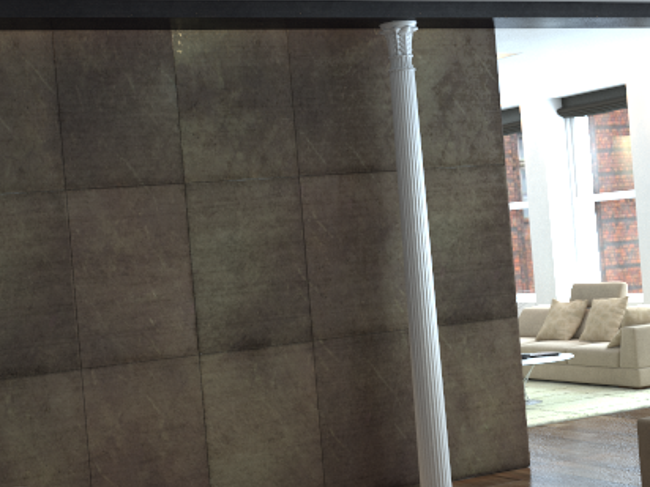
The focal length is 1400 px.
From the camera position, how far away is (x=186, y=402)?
8088 millimetres

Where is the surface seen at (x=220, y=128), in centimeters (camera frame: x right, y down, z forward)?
(-62, -68, 825)

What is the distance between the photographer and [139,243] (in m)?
7.98

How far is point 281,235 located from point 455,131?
4.69 ft

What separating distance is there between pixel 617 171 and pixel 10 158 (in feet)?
30.3

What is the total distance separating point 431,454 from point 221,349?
1459 mm

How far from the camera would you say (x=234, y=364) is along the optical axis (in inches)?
324

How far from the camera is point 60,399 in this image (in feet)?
25.4

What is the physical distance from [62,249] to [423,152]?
2469mm

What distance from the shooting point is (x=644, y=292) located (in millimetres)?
14640

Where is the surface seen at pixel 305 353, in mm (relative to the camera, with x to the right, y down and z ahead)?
(-120, 669, 8465)

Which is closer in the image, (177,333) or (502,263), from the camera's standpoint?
(177,333)

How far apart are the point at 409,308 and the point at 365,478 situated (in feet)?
3.58

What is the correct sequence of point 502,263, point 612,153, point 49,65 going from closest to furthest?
point 49,65, point 502,263, point 612,153

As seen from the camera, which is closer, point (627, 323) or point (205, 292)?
point (205, 292)

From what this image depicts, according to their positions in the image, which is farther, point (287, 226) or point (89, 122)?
point (287, 226)

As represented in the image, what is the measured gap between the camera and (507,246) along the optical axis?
9212 mm

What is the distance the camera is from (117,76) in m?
7.96

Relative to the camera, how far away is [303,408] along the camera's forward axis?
845 cm

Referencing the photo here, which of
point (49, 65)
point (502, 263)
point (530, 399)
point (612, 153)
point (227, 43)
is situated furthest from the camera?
point (612, 153)

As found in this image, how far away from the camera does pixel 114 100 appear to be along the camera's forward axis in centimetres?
795

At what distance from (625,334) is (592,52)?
262 centimetres

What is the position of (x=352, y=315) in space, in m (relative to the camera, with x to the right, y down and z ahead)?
(0.17, 0.45, 8.63)
